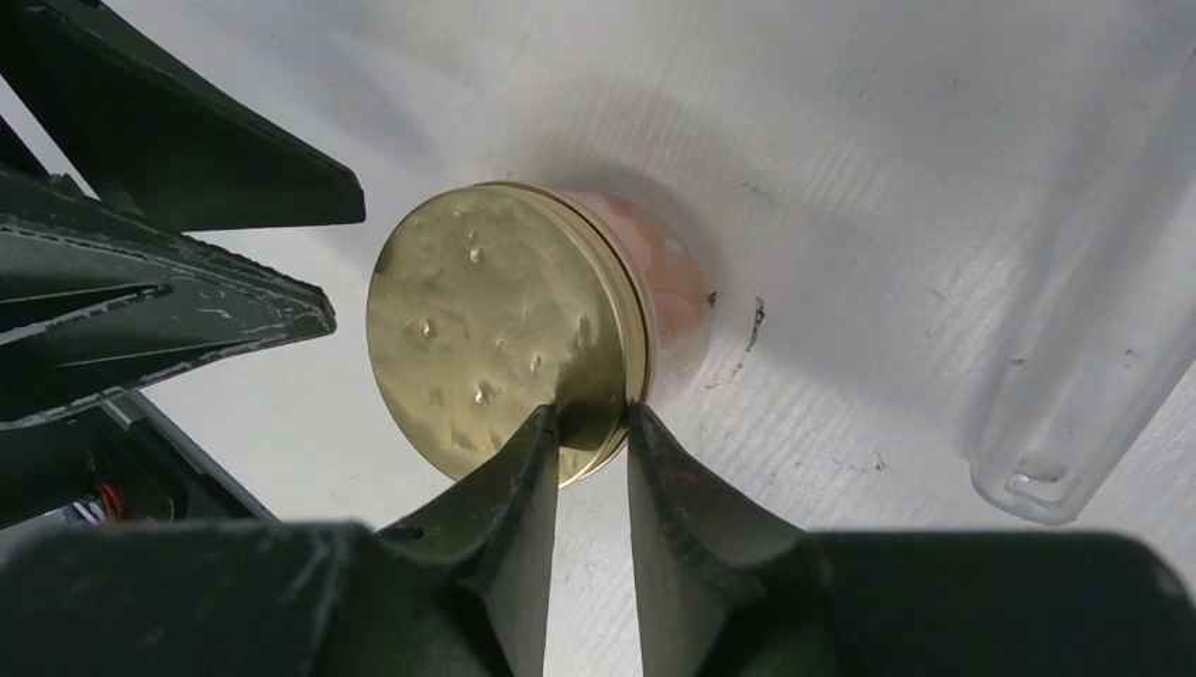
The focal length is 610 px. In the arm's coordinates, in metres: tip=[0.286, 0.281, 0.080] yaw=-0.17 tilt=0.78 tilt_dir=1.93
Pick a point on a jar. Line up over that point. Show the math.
Jar: pixel (538, 303)
Going straight down, the gripper lands at: (593, 416)
Gap right in the picture ≈ -0.012 m
Gap up in the picture ≈ 0.027 m
Picture right, in the arm's axes = (cos(yaw), sin(yaw)) = (cos(-0.17), sin(-0.17)) = (0.986, -0.169)
Picture up, in the arm's axes = (-sin(yaw), cos(yaw)) = (0.169, 0.986)
Move = gap right × picture right + gap up × picture up = -0.012 × (0.986, -0.169) + 0.027 × (0.169, 0.986) = (-0.007, 0.029) m
Target = tip + move = (0.286, 0.281) + (-0.007, 0.029) = (0.279, 0.310) m
Distance to move = √((-0.007)² + 0.029²) = 0.030 m
Lined up to begin with (within 0.02 m)? 0.030 ≥ 0.02, so no
